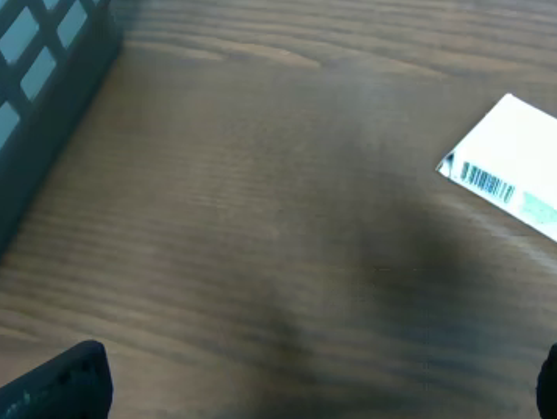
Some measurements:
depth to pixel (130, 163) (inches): 11
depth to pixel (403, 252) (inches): 9
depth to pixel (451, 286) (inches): 9
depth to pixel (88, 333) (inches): 9
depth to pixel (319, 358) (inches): 8
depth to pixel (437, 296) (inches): 9
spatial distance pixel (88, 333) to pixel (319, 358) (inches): 4
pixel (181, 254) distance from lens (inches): 10
